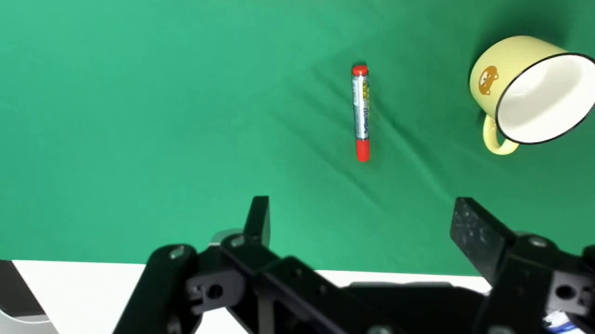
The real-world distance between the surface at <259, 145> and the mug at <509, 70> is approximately 0.30 meters.
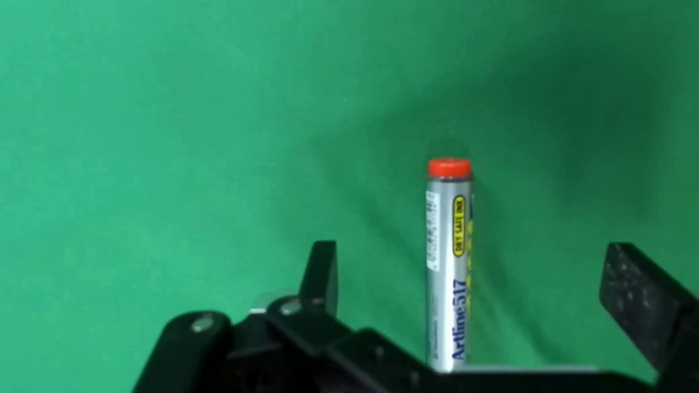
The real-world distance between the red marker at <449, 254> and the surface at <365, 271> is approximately 0.04 meters.
